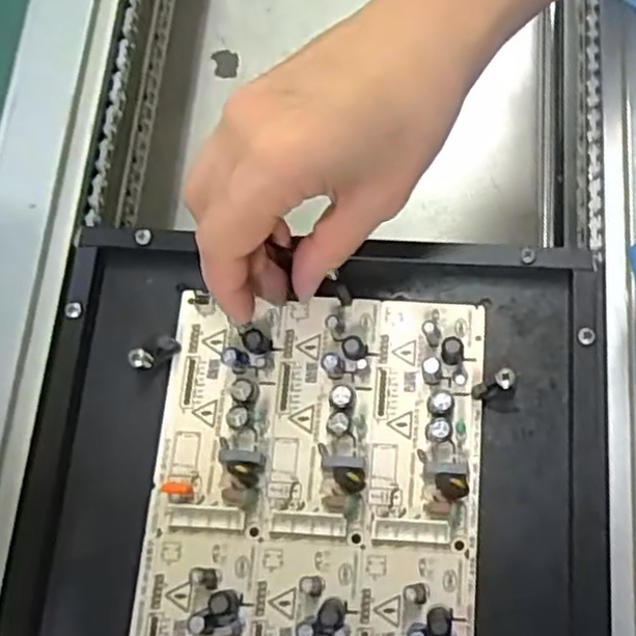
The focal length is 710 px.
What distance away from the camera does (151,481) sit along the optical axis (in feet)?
1.013

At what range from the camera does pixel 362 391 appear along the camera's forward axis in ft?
1.005

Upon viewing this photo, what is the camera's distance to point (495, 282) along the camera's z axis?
1.019ft

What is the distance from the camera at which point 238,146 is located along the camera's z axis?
0.246 meters

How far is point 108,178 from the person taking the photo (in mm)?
359

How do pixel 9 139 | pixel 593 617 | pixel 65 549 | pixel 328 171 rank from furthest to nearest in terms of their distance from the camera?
pixel 9 139 → pixel 65 549 → pixel 593 617 → pixel 328 171

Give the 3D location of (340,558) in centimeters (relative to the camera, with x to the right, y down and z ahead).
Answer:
(1.0, 9.8, 28.9)

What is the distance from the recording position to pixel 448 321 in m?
0.310

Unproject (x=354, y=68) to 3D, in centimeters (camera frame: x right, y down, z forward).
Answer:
(1.3, -8.6, 24.4)

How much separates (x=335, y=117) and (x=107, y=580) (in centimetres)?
20.6

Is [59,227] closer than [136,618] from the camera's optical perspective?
No

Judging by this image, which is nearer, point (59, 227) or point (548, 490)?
point (548, 490)

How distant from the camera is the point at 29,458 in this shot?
1.042 feet

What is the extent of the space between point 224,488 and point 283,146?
14.5 cm

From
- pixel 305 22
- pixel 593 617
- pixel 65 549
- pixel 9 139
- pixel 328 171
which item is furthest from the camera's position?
pixel 305 22

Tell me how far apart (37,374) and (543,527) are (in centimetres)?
22.5

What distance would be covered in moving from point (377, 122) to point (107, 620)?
222 millimetres

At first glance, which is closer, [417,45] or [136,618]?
[417,45]

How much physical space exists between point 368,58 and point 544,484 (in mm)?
182

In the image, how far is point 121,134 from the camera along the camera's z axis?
1.210ft

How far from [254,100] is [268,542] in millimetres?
173

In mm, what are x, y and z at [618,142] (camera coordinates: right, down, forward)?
(141, -83, 317)

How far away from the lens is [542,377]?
0.976 ft
